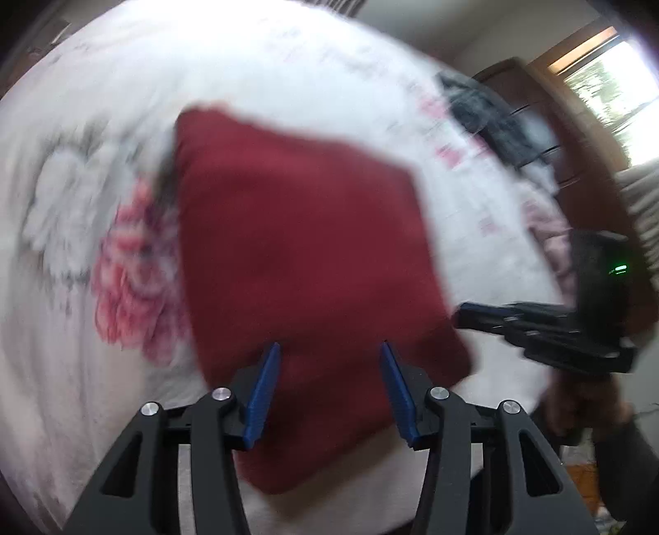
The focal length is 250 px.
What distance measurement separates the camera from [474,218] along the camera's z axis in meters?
0.367

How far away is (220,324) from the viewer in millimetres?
122

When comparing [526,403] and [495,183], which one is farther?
[495,183]

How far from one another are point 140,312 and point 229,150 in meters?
0.117

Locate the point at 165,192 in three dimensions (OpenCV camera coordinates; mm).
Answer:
(-112, -61, 140)

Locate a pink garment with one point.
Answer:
(547, 231)

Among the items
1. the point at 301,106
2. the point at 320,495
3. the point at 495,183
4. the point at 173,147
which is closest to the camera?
the point at 320,495

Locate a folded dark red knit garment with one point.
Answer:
[297,231]

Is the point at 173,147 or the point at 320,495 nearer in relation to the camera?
the point at 320,495

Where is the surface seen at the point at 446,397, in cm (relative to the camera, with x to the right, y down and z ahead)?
(3.9, 3.9, 7.1)

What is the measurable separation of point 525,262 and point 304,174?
1.756 ft

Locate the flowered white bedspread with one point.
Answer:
[288, 61]

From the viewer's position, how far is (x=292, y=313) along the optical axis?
0.461ft

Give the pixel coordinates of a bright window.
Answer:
(618, 78)

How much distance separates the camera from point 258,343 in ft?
0.418

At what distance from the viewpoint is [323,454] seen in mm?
133

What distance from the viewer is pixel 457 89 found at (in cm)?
70.7

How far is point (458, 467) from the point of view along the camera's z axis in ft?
0.140

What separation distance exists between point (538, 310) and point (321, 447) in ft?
0.658

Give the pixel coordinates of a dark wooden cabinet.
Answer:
(576,136)

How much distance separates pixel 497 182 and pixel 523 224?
0.465 ft

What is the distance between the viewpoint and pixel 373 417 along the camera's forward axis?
0.506 ft
